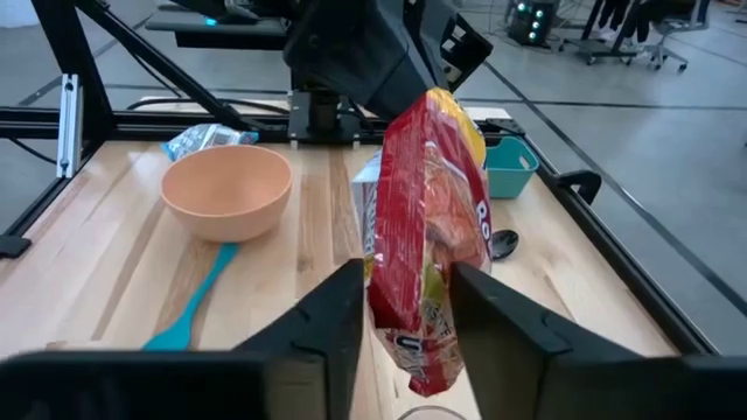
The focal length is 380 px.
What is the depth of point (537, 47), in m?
4.75
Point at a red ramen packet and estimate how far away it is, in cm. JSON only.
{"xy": [426, 229], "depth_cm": 9.9}
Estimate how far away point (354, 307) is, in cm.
8.1
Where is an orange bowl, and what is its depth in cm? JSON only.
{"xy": [227, 184], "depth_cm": 50.8}
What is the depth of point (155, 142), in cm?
62.9
